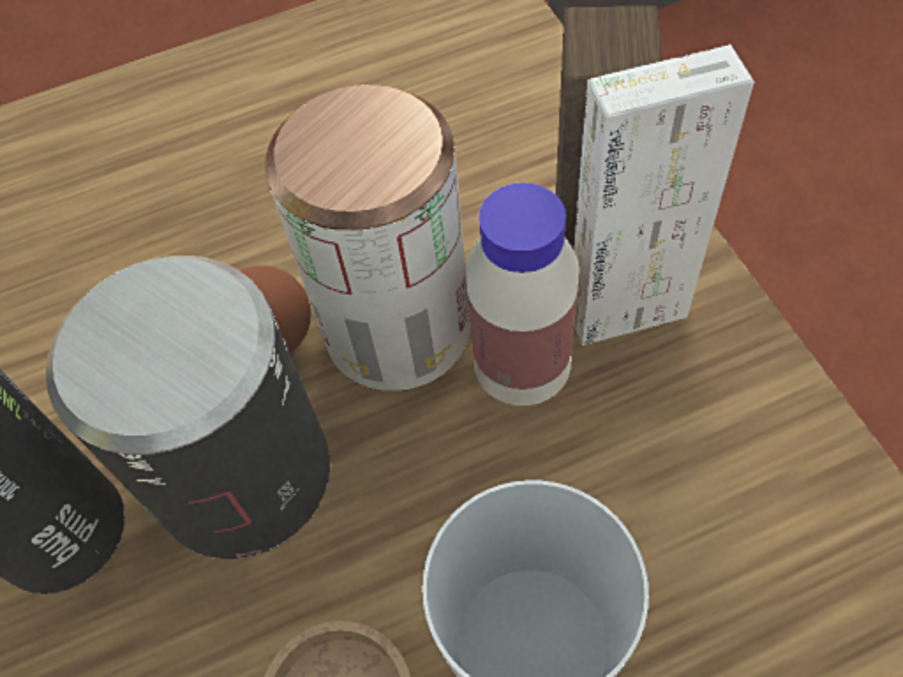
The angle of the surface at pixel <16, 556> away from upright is 0 degrees.
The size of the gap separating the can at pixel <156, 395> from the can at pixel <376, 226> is 23 mm.
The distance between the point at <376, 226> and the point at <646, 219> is 105 mm.
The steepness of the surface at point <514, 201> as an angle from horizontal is 0 degrees.
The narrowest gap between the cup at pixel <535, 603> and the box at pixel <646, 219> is 100 mm.
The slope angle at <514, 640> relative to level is 0 degrees.
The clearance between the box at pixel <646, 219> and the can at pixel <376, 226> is 45 mm.
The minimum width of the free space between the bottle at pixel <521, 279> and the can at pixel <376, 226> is 4 mm.
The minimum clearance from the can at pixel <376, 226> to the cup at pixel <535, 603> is 85 mm.
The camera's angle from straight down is 31 degrees.
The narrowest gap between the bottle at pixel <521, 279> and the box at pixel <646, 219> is 7 mm.
